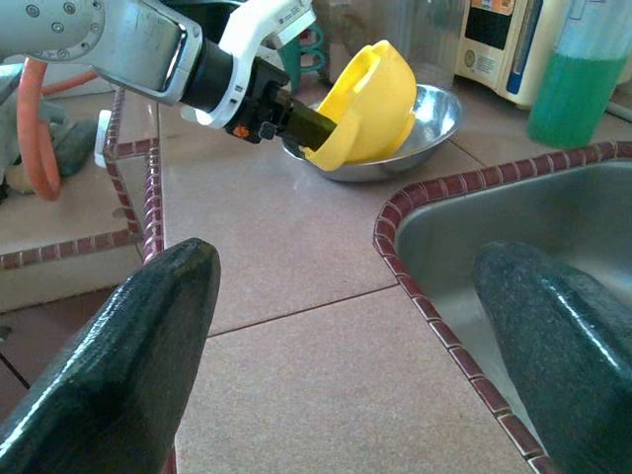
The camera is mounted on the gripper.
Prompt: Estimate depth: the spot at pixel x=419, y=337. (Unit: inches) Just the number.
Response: 8.6

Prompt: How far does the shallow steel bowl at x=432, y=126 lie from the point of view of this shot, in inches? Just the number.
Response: 14.5

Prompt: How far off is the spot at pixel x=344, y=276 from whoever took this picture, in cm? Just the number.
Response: 25.8

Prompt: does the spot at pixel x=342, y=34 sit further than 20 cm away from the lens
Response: yes

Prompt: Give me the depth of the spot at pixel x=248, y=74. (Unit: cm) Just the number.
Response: 27.5

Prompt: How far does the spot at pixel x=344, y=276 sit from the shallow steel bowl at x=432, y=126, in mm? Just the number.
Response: 190

